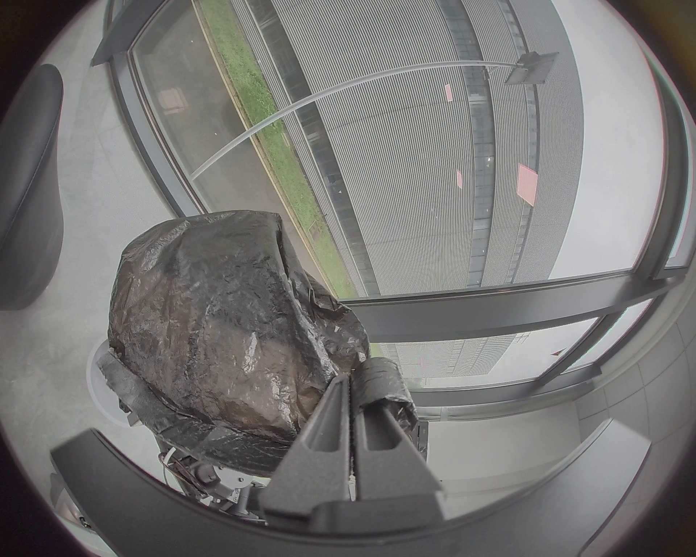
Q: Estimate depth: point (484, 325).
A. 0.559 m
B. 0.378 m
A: A
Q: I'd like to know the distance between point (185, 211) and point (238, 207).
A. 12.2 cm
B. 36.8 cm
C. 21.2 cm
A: C
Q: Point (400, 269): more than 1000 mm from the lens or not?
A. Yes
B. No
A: B
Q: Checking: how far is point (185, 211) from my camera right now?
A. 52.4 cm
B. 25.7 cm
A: A
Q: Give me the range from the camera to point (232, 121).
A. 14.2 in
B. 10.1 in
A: A
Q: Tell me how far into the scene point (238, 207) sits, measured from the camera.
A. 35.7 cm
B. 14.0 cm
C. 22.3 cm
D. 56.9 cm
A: D
